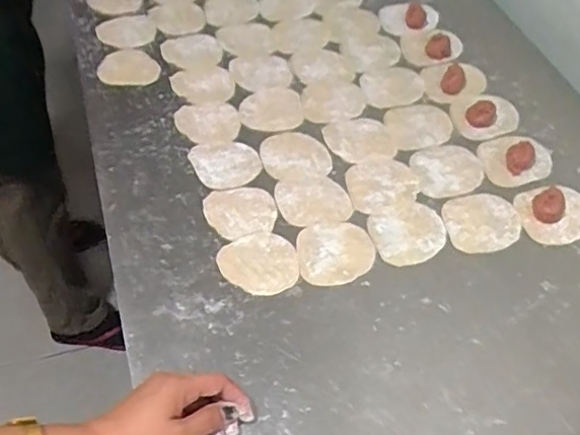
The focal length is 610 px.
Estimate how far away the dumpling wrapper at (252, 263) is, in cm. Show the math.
Endpoints: (216, 263), (298, 263)
Actual span ~ 8.2 cm
Span in pixels = 298 - 216 = 82 px
Depth = focal length * actual span / span in pixels = 610 * 8.2 / 82 = 61.0 cm
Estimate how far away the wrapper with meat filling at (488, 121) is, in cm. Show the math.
Endpoints: (450, 117), (519, 117)
Actual span ~ 8.6 cm
Span in pixels = 519 - 450 = 69 px
Depth = focal length * actual span / span in pixels = 610 * 8.6 / 69 = 76.0 cm
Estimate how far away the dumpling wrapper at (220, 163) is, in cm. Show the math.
Endpoints: (193, 168), (261, 163)
Actual span ~ 8.0 cm
Span in pixels = sqrt((261 - 193)**2 + (168 - 163)**2) = 68 px
Depth = focal length * actual span / span in pixels = 610 * 8.0 / 68 = 71.8 cm
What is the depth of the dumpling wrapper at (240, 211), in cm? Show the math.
Endpoints: (202, 212), (277, 212)
Actual span ~ 8.1 cm
Span in pixels = 277 - 202 = 75 px
Depth = focal length * actual span / span in pixels = 610 * 8.1 / 75 = 65.9 cm
